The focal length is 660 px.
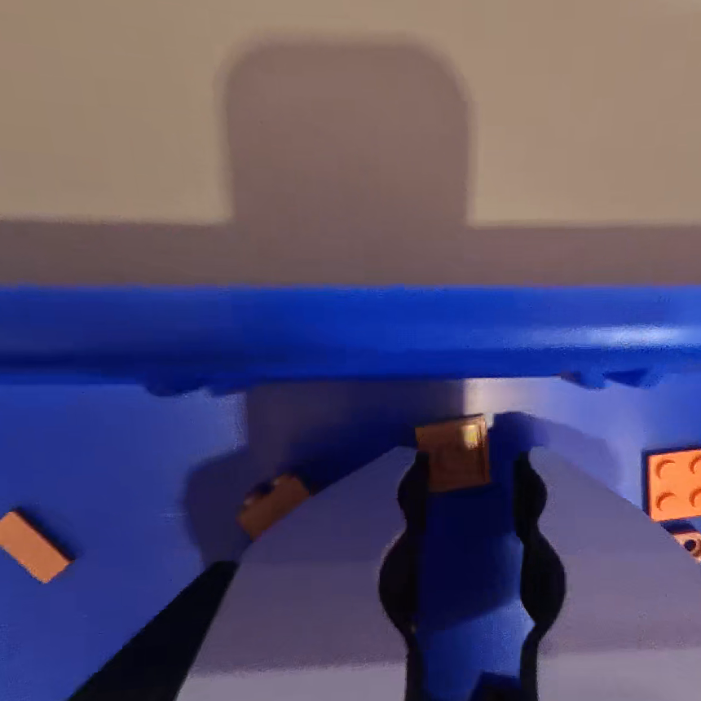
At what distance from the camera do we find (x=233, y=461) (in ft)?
0.49

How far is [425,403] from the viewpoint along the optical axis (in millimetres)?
146

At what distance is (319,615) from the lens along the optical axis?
82mm

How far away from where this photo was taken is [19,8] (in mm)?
151

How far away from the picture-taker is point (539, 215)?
145mm

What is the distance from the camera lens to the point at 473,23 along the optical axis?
0.472ft

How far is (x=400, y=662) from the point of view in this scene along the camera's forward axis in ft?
0.24

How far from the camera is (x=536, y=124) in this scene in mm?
144

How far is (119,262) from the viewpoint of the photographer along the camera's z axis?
15.3 centimetres
